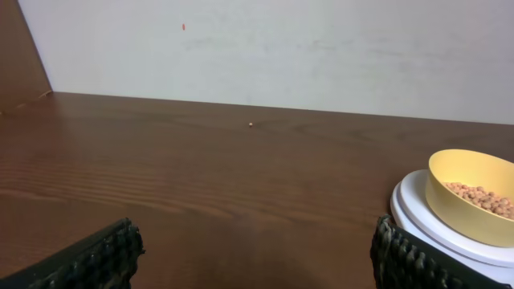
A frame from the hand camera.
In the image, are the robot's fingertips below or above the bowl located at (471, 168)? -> The robot's fingertips appear below the bowl located at (471, 168) in the image.
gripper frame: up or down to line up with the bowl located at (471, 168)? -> You'd move down.
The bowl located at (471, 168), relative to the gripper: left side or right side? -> The bowl located at (471, 168)? right.
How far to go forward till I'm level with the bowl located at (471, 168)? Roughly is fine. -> 20 cm more.
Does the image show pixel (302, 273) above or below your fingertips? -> In the image, pixel (302, 273) is below the fingertips.
